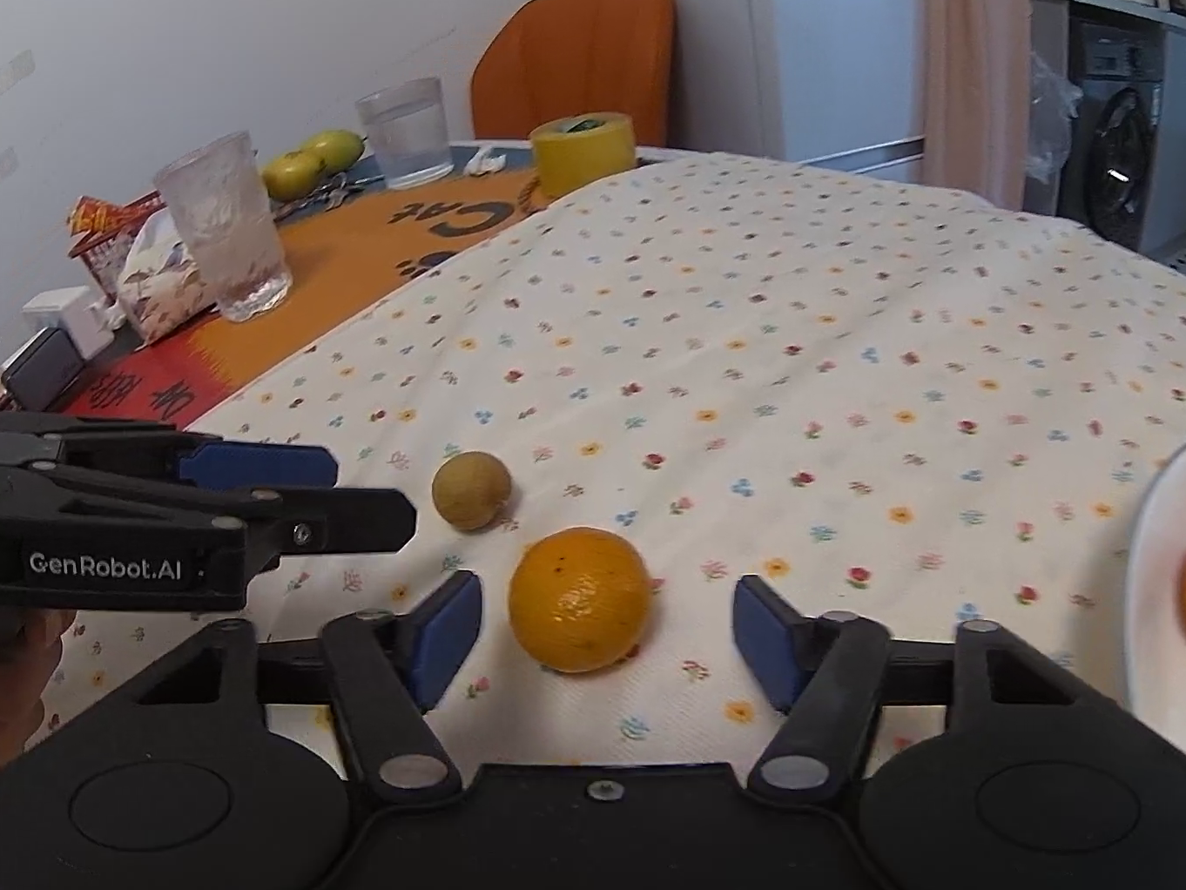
width of the greenish-brown small fruit at [473, 485]:
0.026 m
the greenish-brown small fruit at [473, 485] observed depth:
0.214 m
